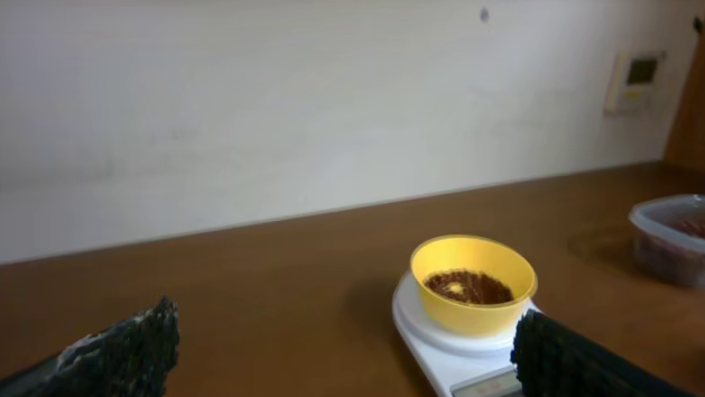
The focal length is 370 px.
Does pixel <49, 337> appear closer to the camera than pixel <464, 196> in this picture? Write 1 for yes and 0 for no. 1
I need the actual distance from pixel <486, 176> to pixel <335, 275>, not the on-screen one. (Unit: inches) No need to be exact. 17
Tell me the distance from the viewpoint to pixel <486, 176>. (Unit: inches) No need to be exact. 30
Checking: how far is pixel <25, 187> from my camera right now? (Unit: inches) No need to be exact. 20
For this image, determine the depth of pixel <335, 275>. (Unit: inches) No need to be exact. 20
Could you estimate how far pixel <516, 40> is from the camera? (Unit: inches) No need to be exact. 27
